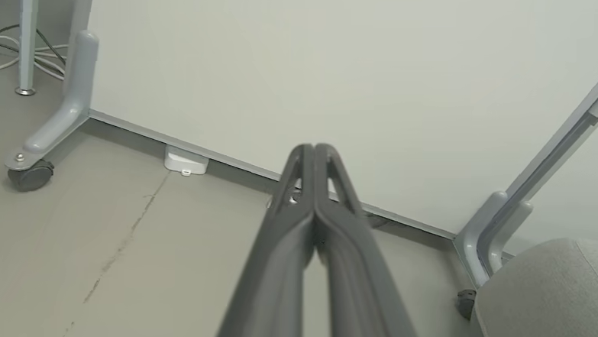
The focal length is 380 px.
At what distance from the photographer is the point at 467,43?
67.6 centimetres

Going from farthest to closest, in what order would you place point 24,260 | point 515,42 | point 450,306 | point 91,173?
1. point 450,306
2. point 91,173
3. point 515,42
4. point 24,260

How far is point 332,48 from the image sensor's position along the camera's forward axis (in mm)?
699

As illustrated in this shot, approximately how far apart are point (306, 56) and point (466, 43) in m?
0.31

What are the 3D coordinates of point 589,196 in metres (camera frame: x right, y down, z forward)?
(0.714, 0.072, 0.876)

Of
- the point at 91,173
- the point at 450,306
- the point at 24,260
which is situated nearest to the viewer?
the point at 24,260

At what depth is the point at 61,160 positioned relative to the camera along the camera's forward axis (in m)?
0.78

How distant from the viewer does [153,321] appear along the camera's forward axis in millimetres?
612

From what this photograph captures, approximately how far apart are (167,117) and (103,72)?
0.493 feet

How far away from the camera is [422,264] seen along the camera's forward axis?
0.96 metres

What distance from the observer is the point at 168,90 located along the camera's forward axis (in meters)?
0.77

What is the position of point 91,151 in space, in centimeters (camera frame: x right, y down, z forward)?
(-44.3, -3.8, 82.8)

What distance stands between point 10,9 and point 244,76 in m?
1.01

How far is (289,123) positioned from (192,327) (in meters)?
0.41

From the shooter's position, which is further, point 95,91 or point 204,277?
point 95,91

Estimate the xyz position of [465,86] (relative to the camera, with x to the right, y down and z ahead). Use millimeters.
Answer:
(339, -166, 727)

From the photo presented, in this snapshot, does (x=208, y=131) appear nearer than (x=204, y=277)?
No

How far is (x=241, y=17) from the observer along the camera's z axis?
2.216 ft

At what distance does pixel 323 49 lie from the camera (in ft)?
2.30

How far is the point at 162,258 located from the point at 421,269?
0.60 metres

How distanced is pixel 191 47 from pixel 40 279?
0.45 metres

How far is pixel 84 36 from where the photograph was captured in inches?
27.89

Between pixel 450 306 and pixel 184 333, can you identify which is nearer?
pixel 184 333
